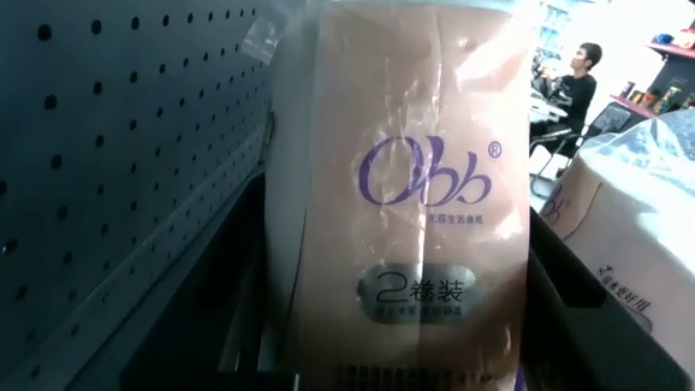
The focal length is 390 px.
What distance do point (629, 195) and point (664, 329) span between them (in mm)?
67

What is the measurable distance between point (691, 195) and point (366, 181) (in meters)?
0.182

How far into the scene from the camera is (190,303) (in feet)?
0.206

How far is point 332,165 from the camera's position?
0.065 m

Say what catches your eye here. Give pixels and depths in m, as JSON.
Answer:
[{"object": "pack", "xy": [411, 197], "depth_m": 0.065}]

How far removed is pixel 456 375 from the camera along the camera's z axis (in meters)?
0.068

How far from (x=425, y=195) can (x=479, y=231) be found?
0.011 meters

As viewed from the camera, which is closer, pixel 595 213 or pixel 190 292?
pixel 190 292

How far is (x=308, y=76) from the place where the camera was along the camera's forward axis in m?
0.066

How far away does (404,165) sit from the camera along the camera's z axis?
6.5 centimetres

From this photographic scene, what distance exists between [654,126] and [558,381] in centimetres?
22.1

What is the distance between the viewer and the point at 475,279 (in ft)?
0.219

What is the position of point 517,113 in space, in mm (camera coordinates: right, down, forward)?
(30, -14, 68)

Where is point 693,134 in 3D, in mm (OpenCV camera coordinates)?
(188, -33, 212)

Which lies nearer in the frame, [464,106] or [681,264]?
[464,106]

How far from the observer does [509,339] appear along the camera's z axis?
6.9cm

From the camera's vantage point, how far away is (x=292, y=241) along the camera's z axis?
0.067 metres

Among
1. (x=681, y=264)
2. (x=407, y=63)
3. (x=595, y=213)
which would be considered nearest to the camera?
(x=407, y=63)
